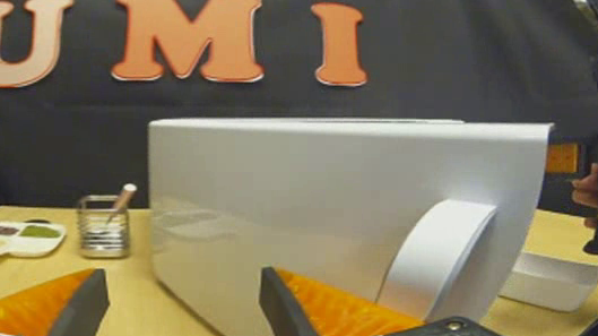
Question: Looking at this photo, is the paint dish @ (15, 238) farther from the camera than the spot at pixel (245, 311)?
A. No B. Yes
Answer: B.

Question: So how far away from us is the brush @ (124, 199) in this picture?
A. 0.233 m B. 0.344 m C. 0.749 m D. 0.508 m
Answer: D.

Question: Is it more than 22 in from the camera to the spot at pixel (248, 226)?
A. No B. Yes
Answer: A.

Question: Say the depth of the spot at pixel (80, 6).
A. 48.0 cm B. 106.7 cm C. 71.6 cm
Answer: C.

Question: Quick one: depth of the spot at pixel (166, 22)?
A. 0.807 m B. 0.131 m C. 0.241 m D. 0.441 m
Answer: A.

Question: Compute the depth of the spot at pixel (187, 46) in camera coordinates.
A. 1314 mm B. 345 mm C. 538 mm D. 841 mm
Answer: D.

